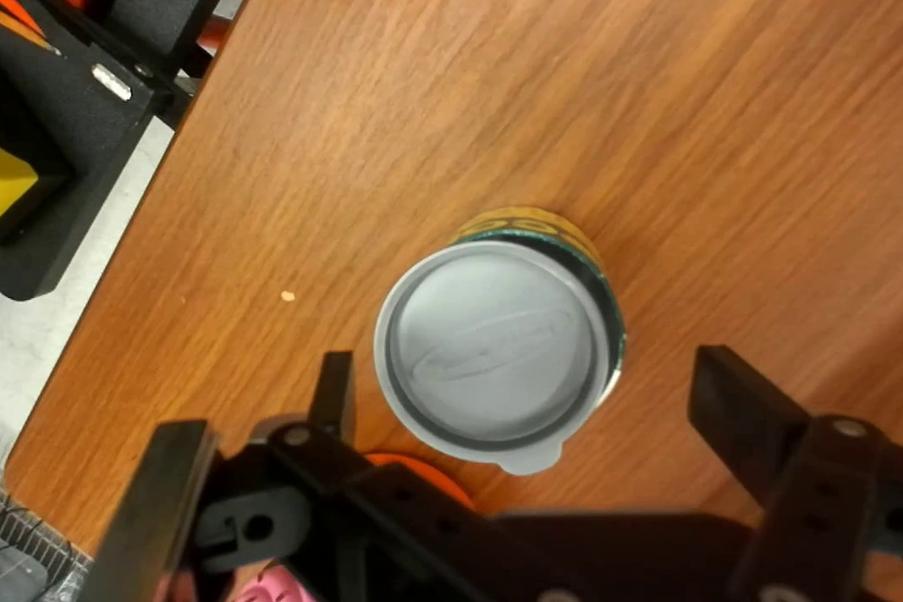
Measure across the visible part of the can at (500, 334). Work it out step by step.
True size ≈ 6.5 cm
Endpoints: (413, 267), (595, 408)
Size in the image = √((595 - 413)² + (408 - 267)²) = 230 px
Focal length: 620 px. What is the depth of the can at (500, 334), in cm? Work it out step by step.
Distance = focal length · true size / size in the image = 620 · 6.5 / 230 = 17.5 cm
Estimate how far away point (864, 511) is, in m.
0.083
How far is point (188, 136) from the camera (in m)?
0.246
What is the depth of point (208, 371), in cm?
27.3
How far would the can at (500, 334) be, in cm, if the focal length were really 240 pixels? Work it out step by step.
Distance = focal length · true size / size in the image = 240 · 6.5 / 230 = 6.8 cm
